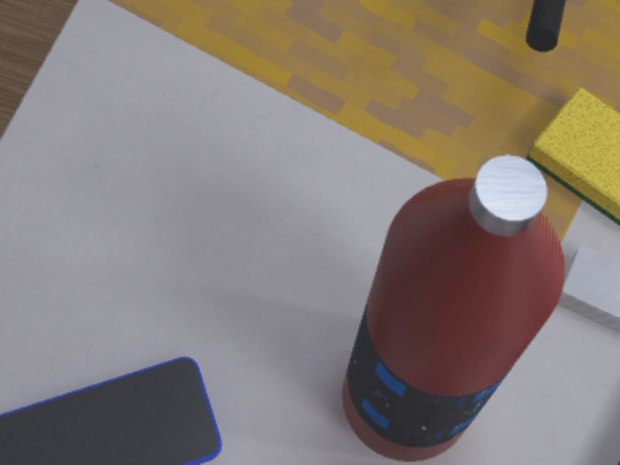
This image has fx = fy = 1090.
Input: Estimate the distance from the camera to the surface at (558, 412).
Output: 726 mm.
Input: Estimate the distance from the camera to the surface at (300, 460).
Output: 706 mm.
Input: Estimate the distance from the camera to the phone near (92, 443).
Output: 696 mm.
